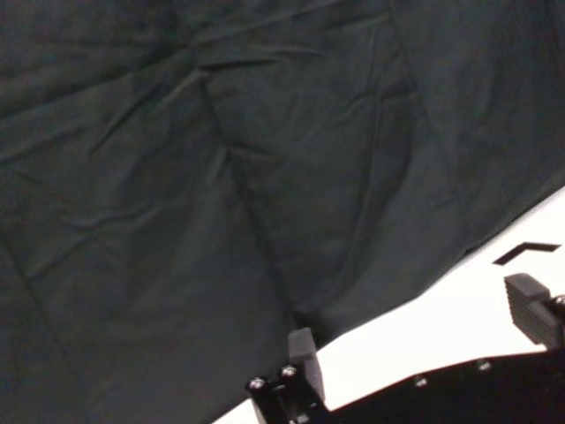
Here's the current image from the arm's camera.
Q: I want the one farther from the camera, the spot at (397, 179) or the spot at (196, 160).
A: Probably the spot at (397, 179).
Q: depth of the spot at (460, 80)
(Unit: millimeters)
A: Looks like 480 mm.
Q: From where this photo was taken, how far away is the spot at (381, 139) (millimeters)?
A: About 456 mm from the camera.
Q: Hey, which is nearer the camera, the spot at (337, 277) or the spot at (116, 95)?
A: The spot at (116, 95), by the look of it.
